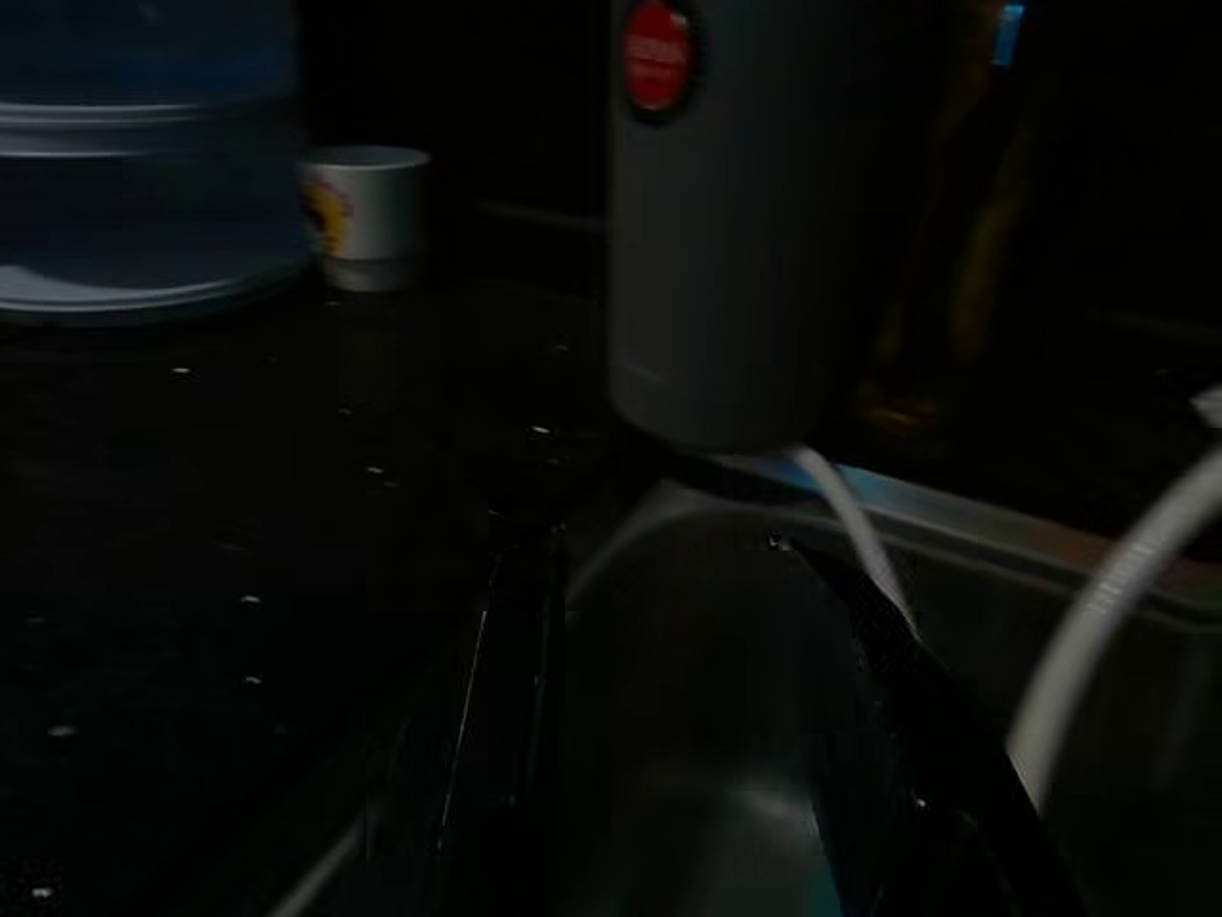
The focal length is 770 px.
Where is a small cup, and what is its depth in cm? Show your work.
Position in the image: (363, 191)
Edges: (310, 218), (422, 218)
Apparent span = 422 - 310 = 112 px
Actual span: about 6.9 cm
Distance = focal length * actual span / apparent span = 770 * 6.9 / 112 = 47.4 cm
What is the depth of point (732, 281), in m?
0.30
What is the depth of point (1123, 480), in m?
0.34
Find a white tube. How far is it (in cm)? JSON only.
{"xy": [1190, 505], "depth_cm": 21.3}
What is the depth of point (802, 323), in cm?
31.9
